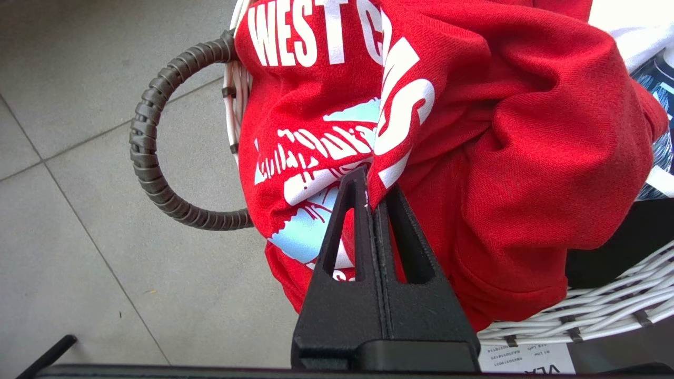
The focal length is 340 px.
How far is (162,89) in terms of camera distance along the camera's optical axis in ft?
0.583

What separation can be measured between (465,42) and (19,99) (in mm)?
764

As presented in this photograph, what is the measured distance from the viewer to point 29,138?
0.609 meters

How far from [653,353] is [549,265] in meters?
0.323

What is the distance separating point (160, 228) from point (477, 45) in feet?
2.166

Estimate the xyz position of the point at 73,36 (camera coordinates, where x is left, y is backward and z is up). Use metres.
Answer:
(0.419, -0.542, 0.253)

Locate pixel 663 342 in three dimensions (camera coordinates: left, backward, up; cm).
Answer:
(-31.9, -32.6, -14.4)

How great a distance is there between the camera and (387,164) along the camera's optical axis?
4.36 inches

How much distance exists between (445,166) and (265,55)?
96 mm

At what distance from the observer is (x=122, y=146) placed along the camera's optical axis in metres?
0.599

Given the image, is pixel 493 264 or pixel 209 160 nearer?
pixel 493 264

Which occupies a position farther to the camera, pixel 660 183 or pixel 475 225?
pixel 660 183

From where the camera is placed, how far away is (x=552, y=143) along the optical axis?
0.117 metres

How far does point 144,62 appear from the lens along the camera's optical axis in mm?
549

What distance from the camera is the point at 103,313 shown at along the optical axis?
72.1 cm

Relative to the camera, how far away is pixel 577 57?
0.369 ft

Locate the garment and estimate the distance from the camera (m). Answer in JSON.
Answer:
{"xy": [474, 131], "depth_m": 0.135}

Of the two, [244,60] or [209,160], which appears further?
[209,160]
